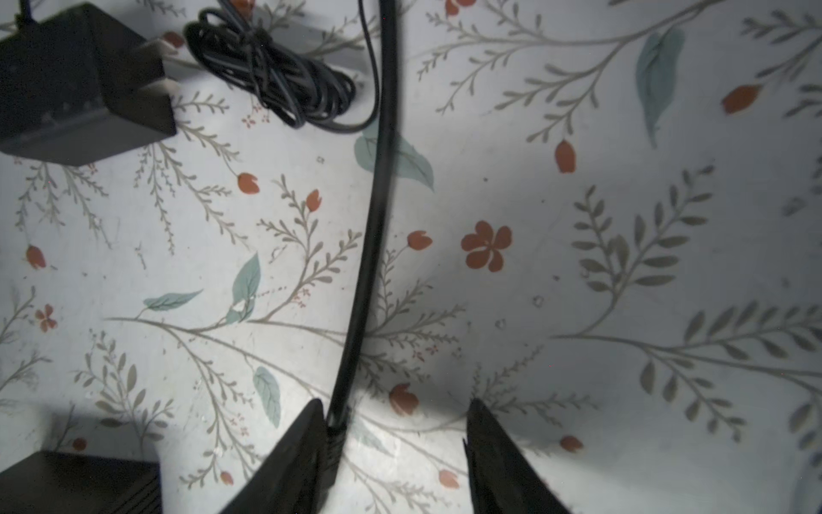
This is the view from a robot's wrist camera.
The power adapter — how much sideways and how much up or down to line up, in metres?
0.098 meters left, then 0.084 meters up
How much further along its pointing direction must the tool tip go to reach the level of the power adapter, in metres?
approx. 0.040 meters
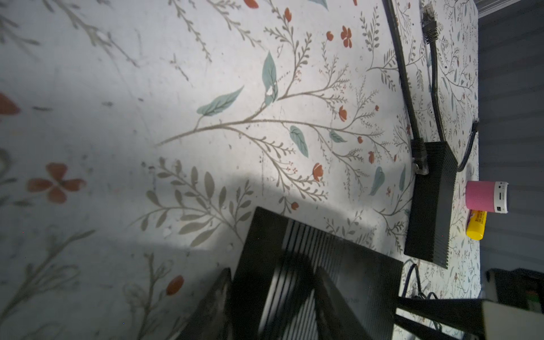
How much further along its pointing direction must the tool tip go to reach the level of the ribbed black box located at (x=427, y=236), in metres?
approx. 0.100 meters
